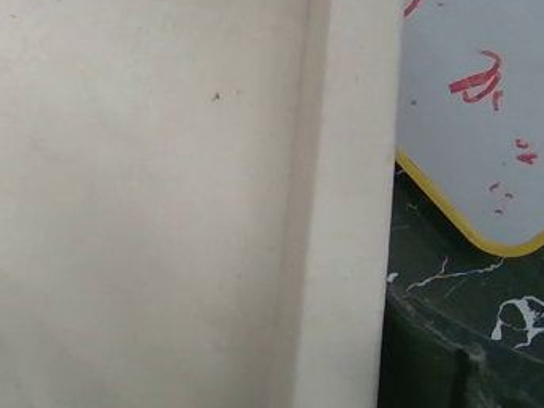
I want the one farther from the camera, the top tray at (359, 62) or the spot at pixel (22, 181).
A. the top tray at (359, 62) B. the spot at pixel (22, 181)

B

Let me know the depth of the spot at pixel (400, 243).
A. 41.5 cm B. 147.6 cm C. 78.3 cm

A

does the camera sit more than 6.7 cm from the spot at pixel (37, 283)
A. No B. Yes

B

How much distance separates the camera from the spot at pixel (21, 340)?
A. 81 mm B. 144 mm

B

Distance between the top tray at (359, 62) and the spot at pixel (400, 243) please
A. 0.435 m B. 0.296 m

B

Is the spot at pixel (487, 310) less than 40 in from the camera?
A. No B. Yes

B

